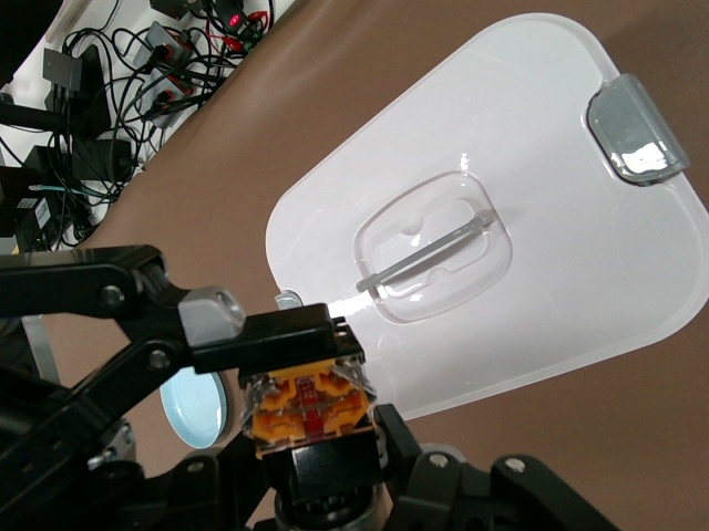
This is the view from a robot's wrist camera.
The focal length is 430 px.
Question: Let me know the depth of the spot at (607, 133).
Answer: 0.260 m.

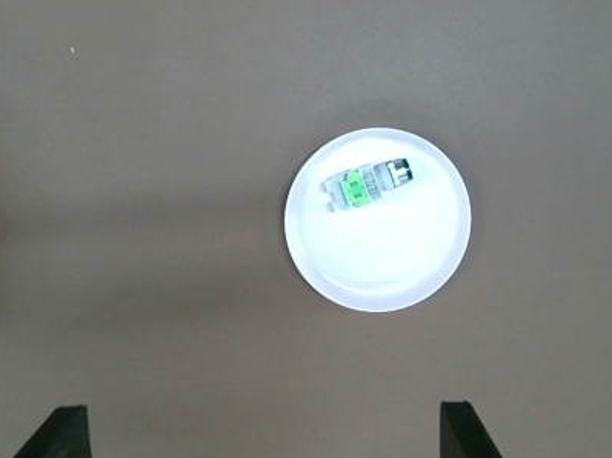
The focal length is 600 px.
Question: Let me know the depth of the spot at (37, 329).
Answer: 0.627 m.

